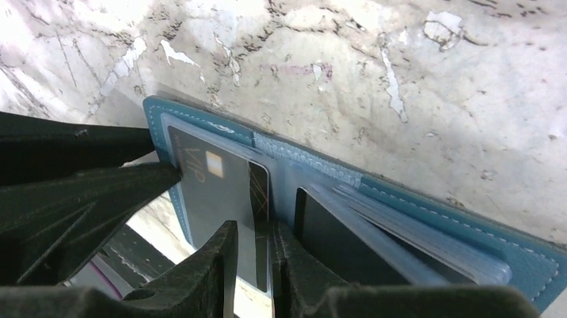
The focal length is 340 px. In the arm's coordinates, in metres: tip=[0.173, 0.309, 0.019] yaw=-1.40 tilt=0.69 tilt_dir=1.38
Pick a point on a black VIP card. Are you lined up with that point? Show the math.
Black VIP card: at (224, 186)
Spot straight below the gripper: (259, 222)
Offset right in the image ~ -0.020 m
Offset up in the image ~ 0.012 m
Image right, in the arm's axes = (cos(yaw), sin(yaw)) = (cos(-1.40), sin(-1.40)) = (0.170, -0.985)
Image up, in the arm's axes = (-sin(yaw), cos(yaw)) = (0.985, 0.170)
Move = offset right * image right + offset up * image up = -0.020 * (0.170, -0.985) + 0.012 * (0.985, 0.170) = (0.008, 0.022) m
New position = tip + move = (0.173, 0.309) + (0.008, 0.022) = (0.181, 0.331) m
Length of the move = sqrt(0.008**2 + 0.022**2) = 0.023 m
Lined up (within 0.02 m)? 0.023 >= 0.02, so no
